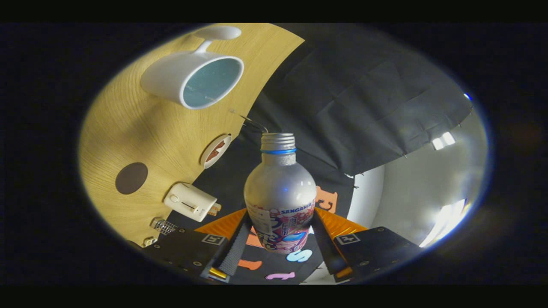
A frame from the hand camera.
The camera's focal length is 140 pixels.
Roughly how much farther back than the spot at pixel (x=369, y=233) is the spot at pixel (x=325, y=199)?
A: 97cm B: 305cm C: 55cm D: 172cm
A
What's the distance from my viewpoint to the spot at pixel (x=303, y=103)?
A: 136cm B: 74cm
B
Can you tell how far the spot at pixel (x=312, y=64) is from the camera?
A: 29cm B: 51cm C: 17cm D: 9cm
B
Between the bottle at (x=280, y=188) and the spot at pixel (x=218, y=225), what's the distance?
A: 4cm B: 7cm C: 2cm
B
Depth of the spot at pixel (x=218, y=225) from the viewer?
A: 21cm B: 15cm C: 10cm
C
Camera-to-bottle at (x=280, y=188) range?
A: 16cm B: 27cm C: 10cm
C
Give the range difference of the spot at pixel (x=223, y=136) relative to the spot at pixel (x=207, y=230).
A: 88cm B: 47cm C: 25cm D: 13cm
B
